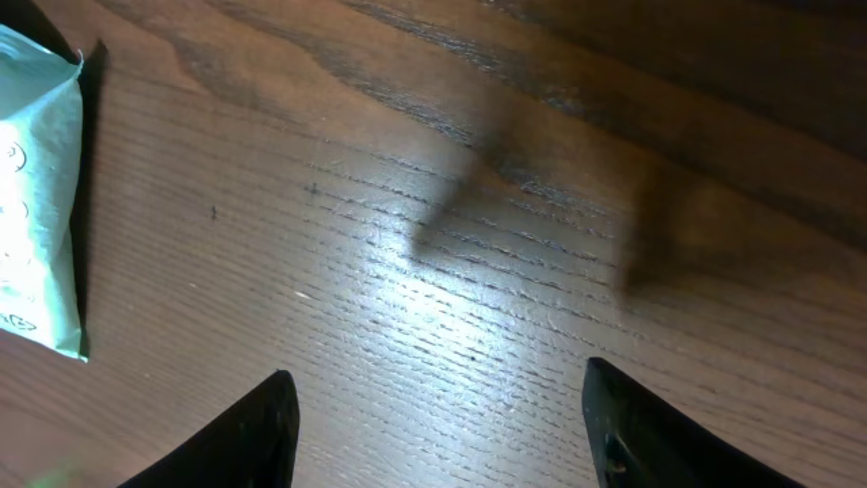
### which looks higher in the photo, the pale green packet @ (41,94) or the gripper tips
the pale green packet @ (41,94)

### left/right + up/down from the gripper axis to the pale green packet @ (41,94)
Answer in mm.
left: 111 mm and up: 58 mm

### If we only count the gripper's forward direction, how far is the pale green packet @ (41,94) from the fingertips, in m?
roughly 0.058 m

